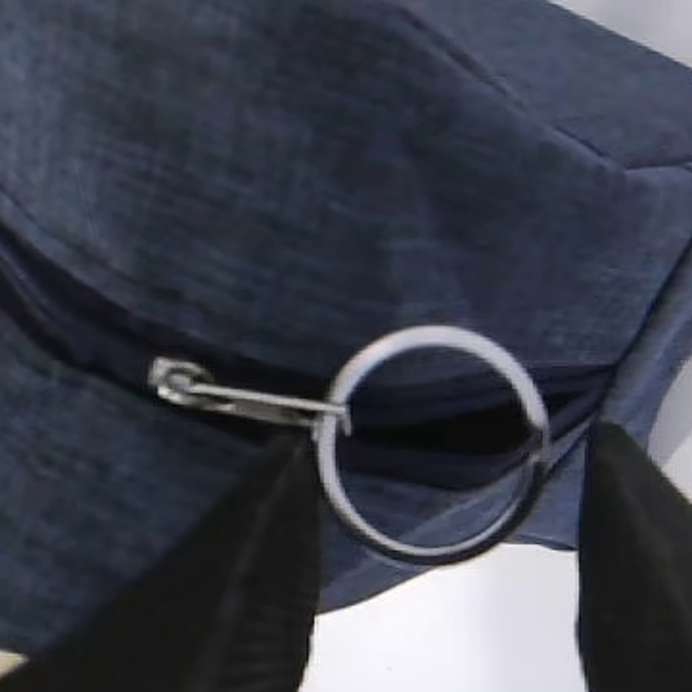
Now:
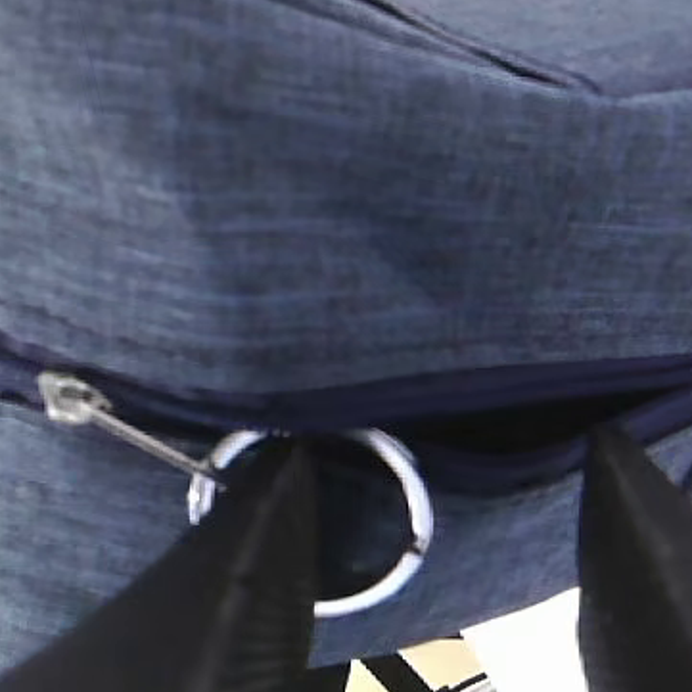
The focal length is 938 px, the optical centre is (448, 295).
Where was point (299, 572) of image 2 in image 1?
on the gripper
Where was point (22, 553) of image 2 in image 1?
[58, 526]
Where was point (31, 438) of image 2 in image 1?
[105, 415]
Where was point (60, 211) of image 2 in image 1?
[230, 208]
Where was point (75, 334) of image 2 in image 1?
[212, 320]
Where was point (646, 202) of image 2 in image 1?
[623, 251]
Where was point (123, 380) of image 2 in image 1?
[248, 366]
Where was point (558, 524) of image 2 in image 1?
[497, 498]
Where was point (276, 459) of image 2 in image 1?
on the gripper
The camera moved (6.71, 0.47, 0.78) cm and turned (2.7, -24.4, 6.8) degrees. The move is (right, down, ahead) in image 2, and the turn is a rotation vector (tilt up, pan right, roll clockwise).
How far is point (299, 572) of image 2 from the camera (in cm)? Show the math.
In image 1: it moves with the camera, so can't triangulate
Depth by eye ≈ 10.6 cm
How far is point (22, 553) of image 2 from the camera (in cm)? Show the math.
In image 1: (58, 526)
Lens distortion: small
Corrected for the turn = (58, 526) rotated by (-2.7, 24.4, -6.8) degrees = (505, 575)
Parallax in x = 505 − 22 = 483 px
Pixels from centre = 505 − 448 = 57 px
Depth = (focal length × move right − pixels from centre × move ahead) / parallax = (938 × 6.71 − 57 × 0.78) / 483 = (6293.98 − 44.46) / 483 = 6249.52 / 483 = 12.9 cm
